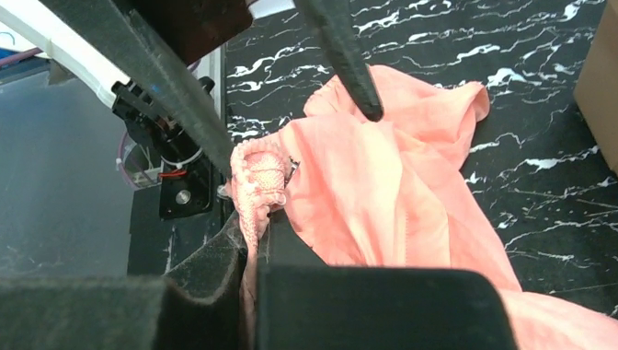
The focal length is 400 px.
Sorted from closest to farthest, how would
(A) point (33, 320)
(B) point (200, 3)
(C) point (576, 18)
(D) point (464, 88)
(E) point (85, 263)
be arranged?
(A) point (33, 320) → (B) point (200, 3) → (D) point (464, 88) → (E) point (85, 263) → (C) point (576, 18)

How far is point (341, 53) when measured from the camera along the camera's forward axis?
13.2cm

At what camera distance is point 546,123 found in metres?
0.447

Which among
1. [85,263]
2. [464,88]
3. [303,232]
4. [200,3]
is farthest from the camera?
[85,263]

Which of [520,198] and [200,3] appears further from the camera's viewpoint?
[520,198]

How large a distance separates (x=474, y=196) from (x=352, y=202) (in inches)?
6.30

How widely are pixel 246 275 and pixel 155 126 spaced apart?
39.0 centimetres

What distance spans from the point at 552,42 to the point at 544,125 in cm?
13.0

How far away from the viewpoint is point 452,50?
0.533m

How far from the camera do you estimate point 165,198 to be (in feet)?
1.637

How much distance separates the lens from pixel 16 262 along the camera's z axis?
0.505 m

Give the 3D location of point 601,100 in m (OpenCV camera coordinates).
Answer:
(0.274, -0.070, 0.388)

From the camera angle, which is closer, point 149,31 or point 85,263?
point 149,31

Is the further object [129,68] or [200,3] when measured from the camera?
[200,3]

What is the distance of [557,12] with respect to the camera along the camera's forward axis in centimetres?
52.6

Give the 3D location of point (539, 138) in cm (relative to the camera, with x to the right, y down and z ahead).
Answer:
(24.5, -3.9, 44.0)

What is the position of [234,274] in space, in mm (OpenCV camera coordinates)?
(-15, 20, 79)

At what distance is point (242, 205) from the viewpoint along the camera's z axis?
116 mm

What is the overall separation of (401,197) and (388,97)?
0.578 feet

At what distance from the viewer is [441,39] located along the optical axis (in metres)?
0.546

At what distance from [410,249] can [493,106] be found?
21.8 centimetres

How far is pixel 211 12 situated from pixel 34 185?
1.841 ft

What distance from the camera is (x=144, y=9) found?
5.91 inches
